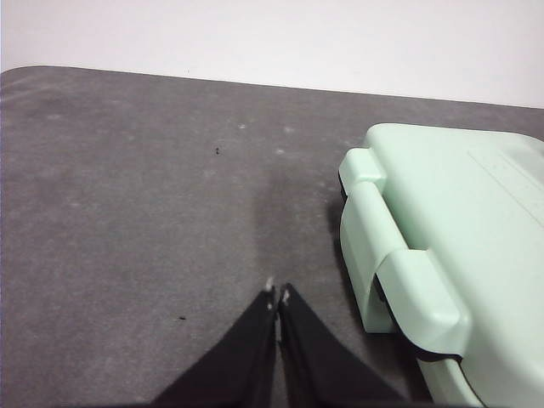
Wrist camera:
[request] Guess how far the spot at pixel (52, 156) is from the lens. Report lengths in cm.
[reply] Roughly 39 centimetres from the viewpoint.
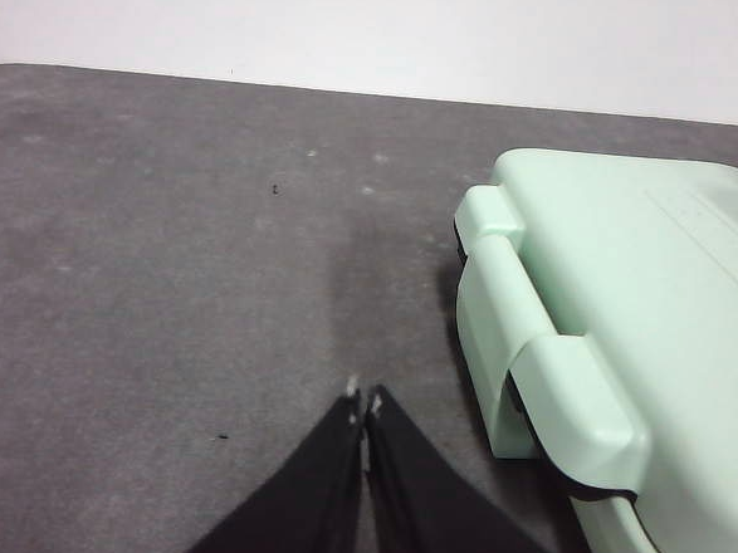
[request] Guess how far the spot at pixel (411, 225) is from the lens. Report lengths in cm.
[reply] Roughly 42 centimetres from the viewpoint.
